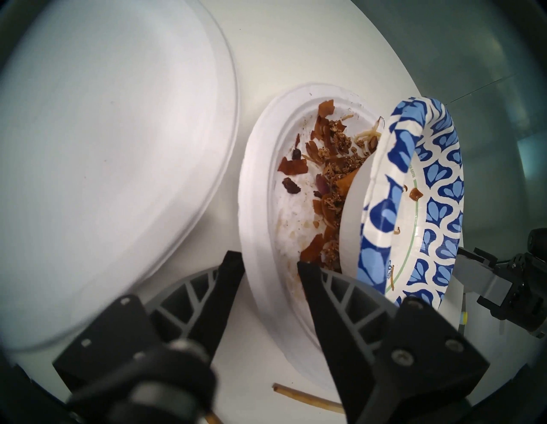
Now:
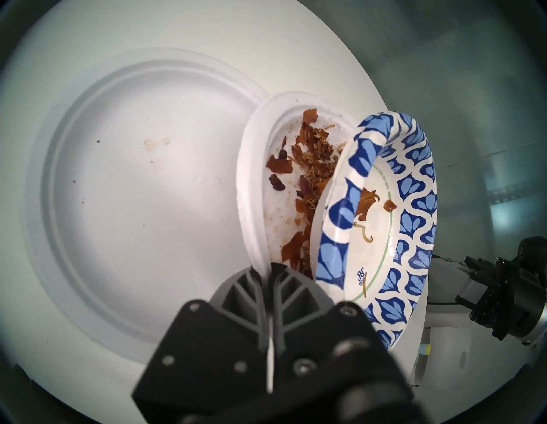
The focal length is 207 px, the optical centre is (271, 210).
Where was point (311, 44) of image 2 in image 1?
out of view
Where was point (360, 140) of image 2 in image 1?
moved
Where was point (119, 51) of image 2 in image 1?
out of view
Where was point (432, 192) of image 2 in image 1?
moved
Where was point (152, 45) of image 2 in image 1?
out of view
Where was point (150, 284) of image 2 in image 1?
out of view
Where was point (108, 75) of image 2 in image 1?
out of view
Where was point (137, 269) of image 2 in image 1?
out of view
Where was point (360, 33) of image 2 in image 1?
out of view
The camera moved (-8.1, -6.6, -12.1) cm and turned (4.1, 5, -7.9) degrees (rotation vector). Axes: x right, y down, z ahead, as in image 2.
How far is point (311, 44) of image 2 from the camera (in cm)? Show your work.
Same point in image 1: out of view, so can't triangulate
Estimated depth: about 36.1 cm
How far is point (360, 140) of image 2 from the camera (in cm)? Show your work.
Same point in image 1: it moved, so can't triangulate
Estimated depth: about 11.1 cm
